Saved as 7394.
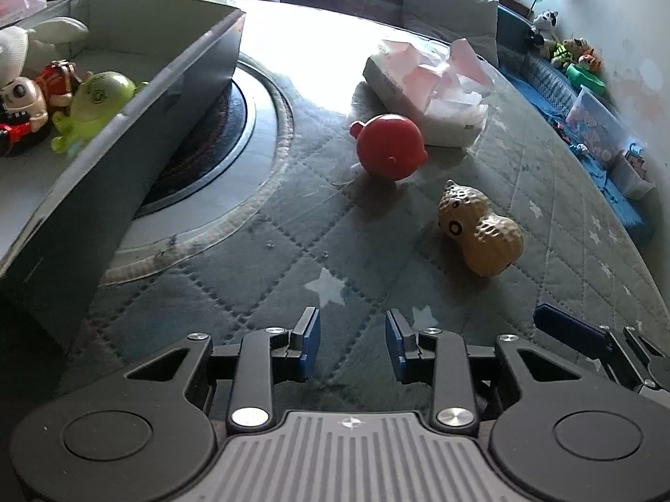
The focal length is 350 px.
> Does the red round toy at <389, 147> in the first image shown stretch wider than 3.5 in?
No.
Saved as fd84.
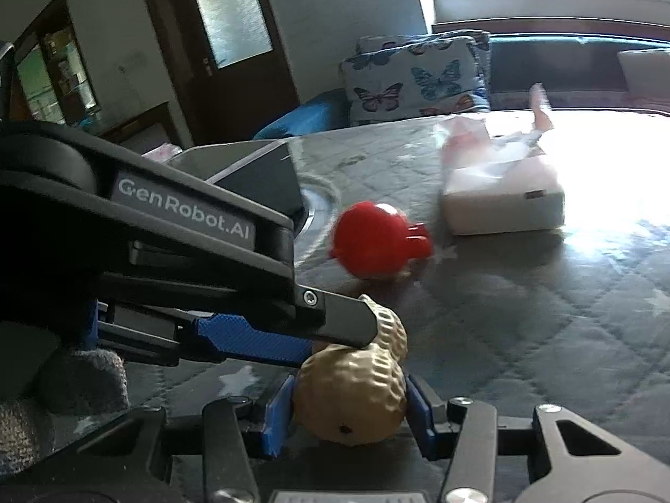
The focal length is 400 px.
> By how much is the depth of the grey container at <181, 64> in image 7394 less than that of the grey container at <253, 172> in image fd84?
6.5 in.
